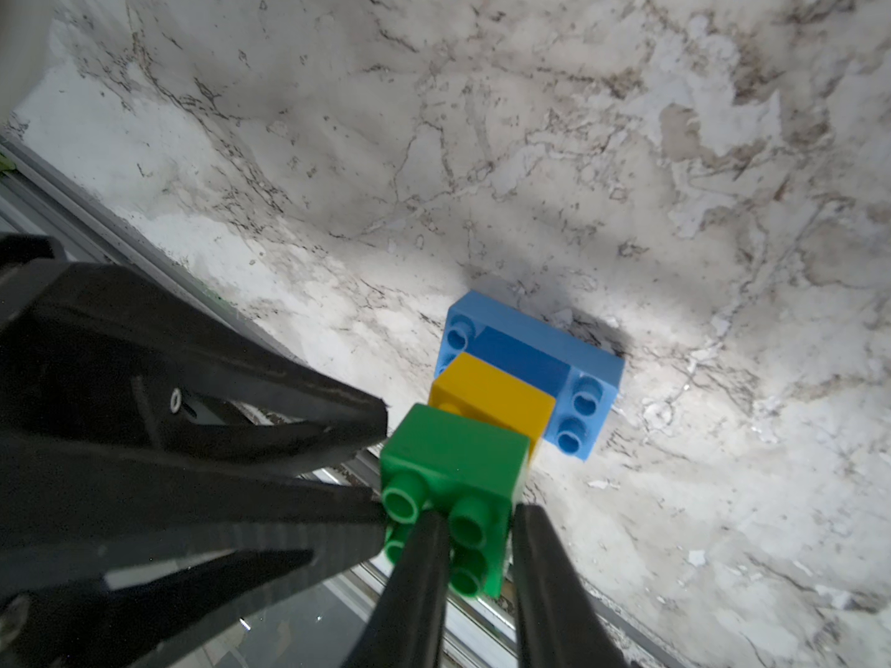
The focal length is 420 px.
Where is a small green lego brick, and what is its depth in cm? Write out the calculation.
Pixel: (452, 461)
Opposite edges: (383, 486), (511, 515)
Size in the image = √((511 - 383)² + (515 - 486)²) = 131 px
Actual size ≈ 2.8 cm
Depth = focal length · actual size / size in the image = 420 · 2.8 / 131 = 9.0 cm
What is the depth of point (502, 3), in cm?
13.2
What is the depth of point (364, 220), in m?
0.182
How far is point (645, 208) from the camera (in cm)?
13.2
